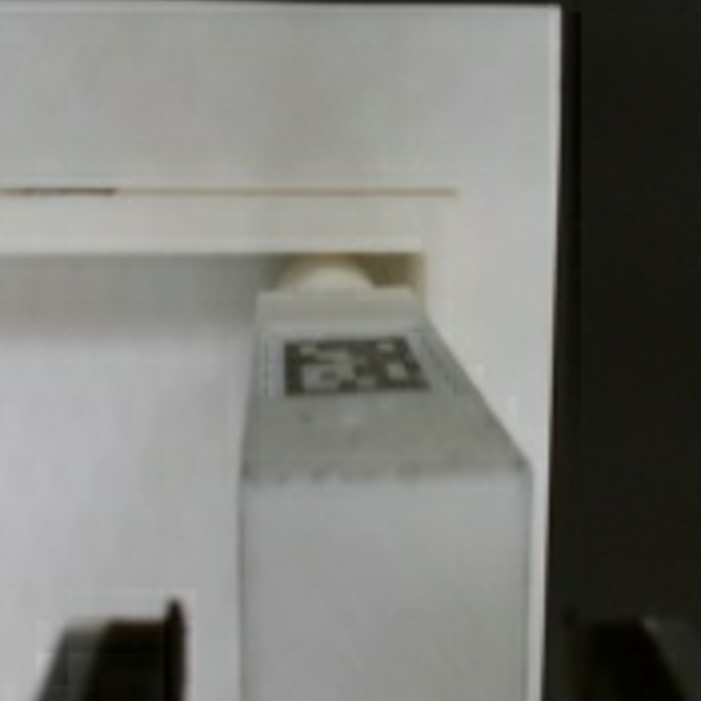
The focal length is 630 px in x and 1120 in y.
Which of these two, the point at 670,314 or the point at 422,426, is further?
the point at 670,314

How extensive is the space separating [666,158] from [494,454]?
0.115 meters

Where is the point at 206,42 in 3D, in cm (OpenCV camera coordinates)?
(-2.7, -3.3, 11.9)

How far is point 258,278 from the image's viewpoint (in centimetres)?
15.1

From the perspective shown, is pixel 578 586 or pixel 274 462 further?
pixel 578 586

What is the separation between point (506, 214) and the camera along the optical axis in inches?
5.06

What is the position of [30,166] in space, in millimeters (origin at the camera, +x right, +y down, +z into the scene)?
(-61, -20, 119)

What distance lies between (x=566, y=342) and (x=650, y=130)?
0.116 feet

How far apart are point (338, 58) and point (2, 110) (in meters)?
0.064

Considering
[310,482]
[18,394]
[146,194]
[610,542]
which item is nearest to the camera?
[310,482]

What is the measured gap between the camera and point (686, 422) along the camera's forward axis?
16.8 centimetres

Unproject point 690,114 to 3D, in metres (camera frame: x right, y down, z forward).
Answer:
(0.084, -0.033, 0.159)

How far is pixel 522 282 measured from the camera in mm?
130

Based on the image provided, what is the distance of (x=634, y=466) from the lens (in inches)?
6.61

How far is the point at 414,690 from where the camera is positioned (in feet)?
0.223

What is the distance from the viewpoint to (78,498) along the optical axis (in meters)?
0.153

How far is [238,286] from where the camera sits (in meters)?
0.150

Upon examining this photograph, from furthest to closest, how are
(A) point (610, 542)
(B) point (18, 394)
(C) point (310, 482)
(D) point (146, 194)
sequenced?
(A) point (610, 542) > (B) point (18, 394) > (D) point (146, 194) > (C) point (310, 482)

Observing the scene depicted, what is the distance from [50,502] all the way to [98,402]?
0.73 inches

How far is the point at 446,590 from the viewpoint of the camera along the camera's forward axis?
0.067 metres

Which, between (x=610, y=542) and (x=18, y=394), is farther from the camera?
(x=610, y=542)

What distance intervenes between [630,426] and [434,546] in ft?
0.390
